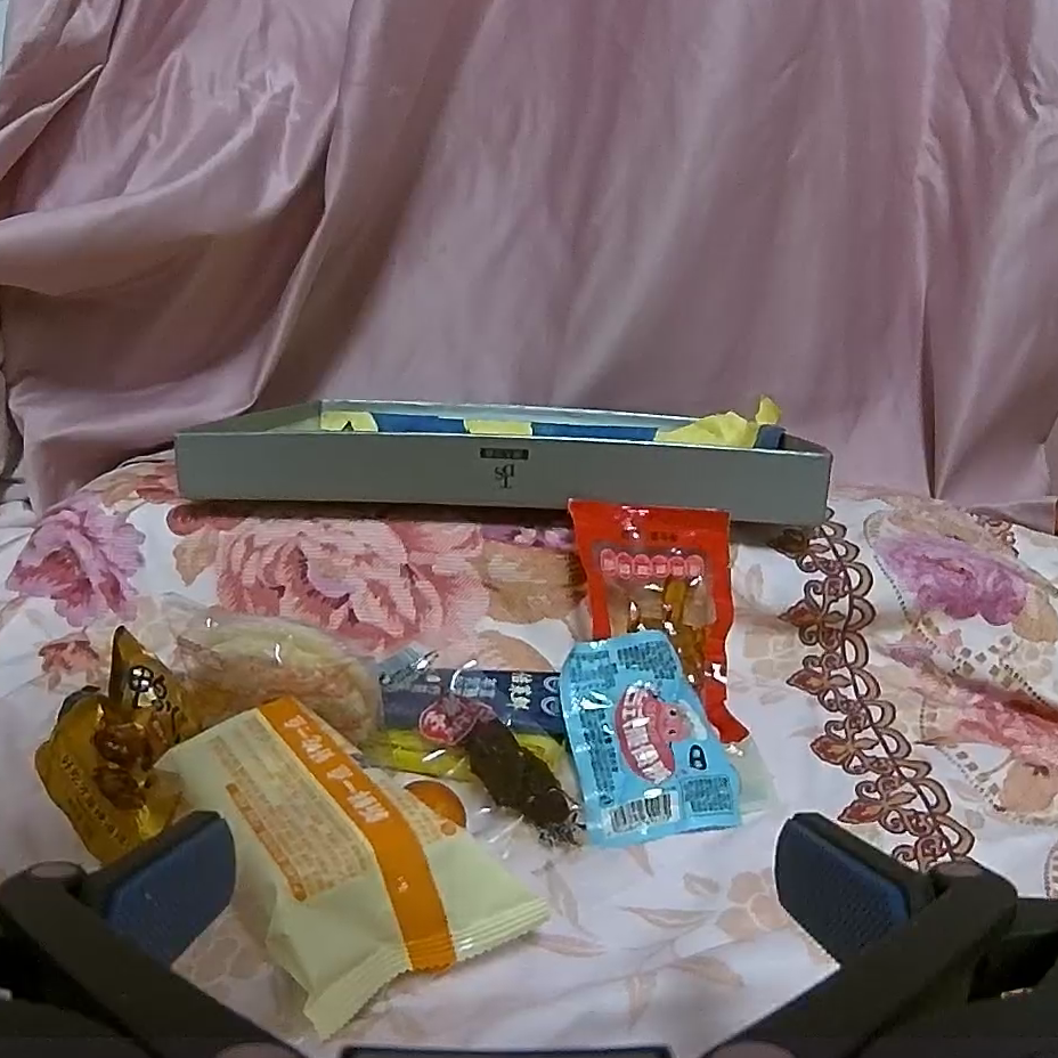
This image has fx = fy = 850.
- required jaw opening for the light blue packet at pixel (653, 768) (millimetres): 59
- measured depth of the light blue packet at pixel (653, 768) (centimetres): 33
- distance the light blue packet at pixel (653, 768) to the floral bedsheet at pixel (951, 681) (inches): 8
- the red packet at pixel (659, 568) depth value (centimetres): 40
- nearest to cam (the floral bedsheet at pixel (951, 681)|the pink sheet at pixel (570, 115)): floral bedsheet
